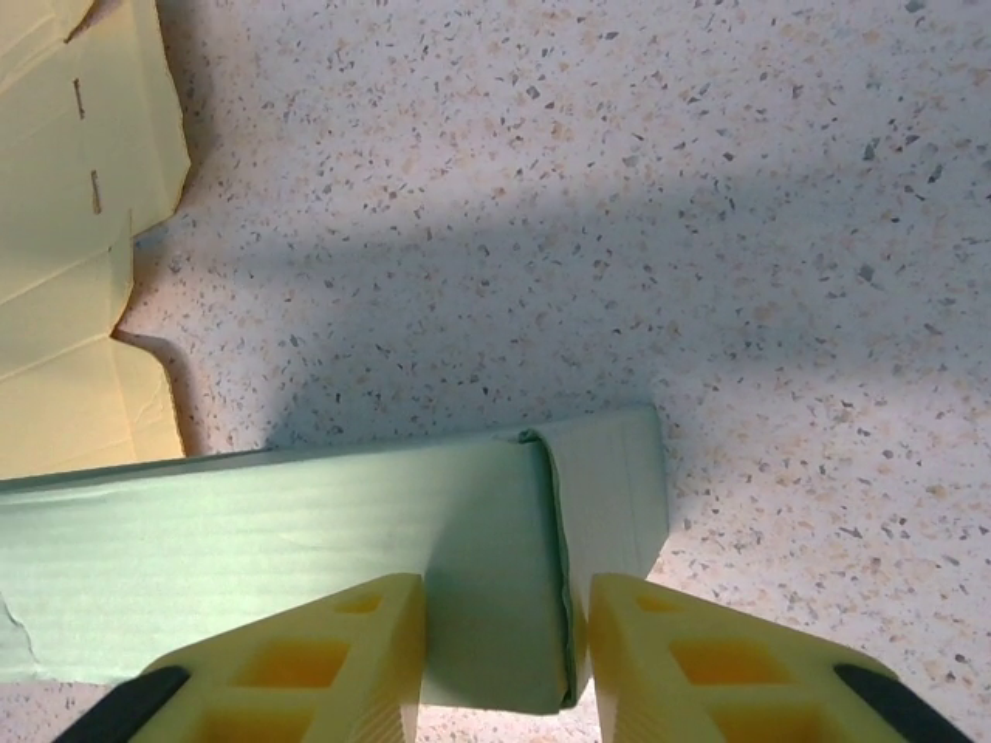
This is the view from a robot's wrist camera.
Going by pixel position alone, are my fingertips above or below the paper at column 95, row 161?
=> Below
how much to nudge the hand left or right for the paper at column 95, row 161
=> Left 18.7 cm
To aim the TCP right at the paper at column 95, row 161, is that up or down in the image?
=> Up
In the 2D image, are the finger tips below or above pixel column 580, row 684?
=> Above
